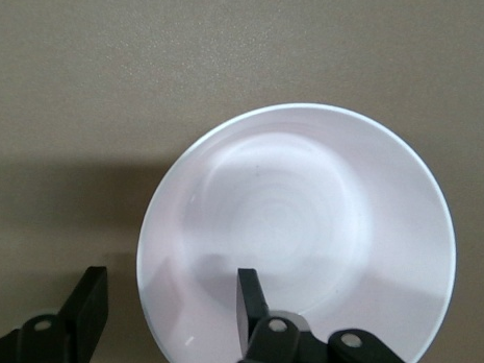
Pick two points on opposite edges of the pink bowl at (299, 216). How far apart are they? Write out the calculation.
Real span ≈ 12.1 cm
Edge pixels: (137, 252), (451, 226)
Span in the image = √((451 − 137)² + (252 − 226)²) = 315 px
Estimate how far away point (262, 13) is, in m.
0.187
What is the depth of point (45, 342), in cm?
10.6
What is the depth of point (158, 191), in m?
0.161
